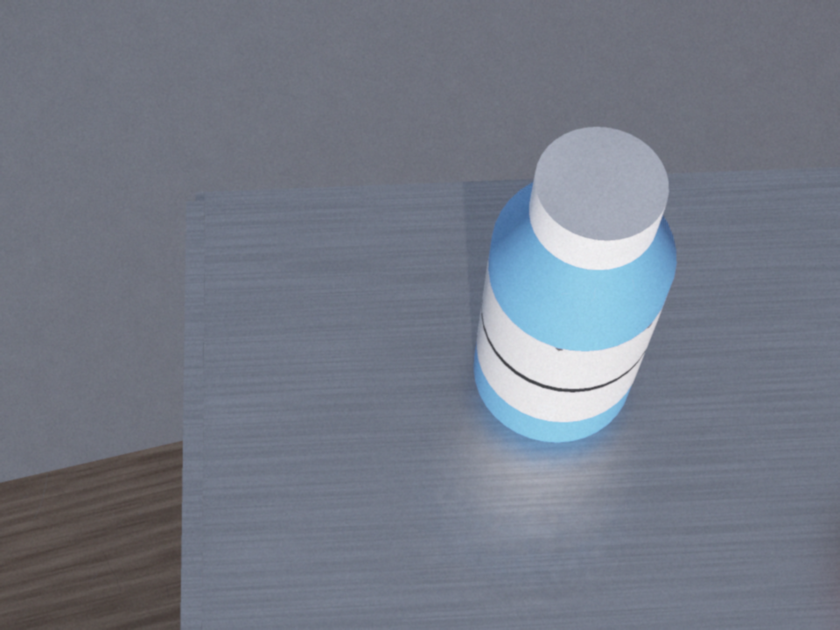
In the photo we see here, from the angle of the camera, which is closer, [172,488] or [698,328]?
[698,328]

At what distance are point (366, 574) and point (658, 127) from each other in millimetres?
1464

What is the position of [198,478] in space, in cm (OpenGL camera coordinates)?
(-6.0, -4.5, -38.6)

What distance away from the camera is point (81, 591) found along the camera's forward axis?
743 mm

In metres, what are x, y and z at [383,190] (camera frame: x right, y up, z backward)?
(-0.011, 0.038, -0.430)

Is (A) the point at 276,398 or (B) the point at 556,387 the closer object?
(B) the point at 556,387

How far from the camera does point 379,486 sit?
15.22 inches

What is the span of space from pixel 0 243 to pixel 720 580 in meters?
1.425

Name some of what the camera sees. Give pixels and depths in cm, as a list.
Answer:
- bottle [575,286]: 32.5 cm

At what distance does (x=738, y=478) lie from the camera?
1.282ft

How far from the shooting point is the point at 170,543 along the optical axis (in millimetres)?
756

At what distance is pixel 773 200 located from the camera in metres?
0.432

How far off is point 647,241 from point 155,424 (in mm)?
1309

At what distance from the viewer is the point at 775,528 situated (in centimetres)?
38.4

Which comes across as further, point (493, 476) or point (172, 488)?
point (172, 488)

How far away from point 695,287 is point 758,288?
0.061 ft

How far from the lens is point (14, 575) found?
29.37 inches

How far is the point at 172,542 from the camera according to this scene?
0.756 meters
